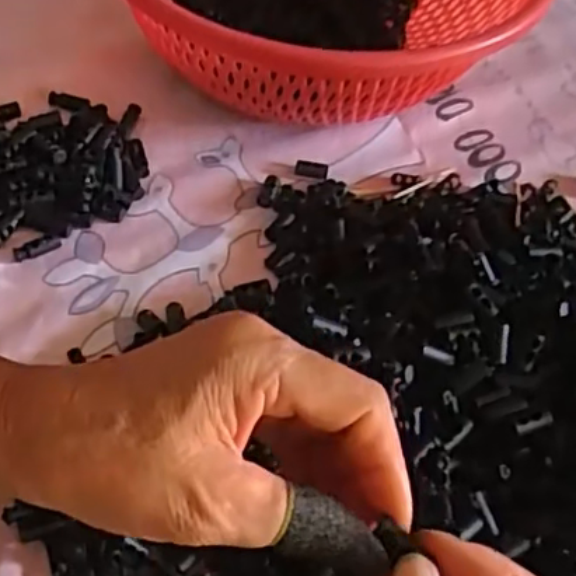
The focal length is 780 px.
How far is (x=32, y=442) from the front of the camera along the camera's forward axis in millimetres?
231

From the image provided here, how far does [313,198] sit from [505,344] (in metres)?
0.13

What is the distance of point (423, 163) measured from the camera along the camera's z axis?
0.47m

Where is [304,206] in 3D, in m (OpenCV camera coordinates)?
(0.007, -0.044, 0.428)

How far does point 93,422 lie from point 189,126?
26.8cm

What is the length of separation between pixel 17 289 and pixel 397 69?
214mm

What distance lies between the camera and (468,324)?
371 mm

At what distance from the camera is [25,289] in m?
0.38

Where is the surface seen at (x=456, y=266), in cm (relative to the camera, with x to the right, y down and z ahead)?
(7.7, -1.0, 38.8)

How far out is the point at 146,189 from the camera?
42.7 centimetres

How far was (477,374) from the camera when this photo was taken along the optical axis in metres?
0.36

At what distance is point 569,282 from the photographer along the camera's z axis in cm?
39.6

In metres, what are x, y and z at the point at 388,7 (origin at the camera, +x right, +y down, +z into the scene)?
(0.063, -0.184, 0.524)

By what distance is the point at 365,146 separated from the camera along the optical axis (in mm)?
473

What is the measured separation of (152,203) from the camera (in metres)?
0.42
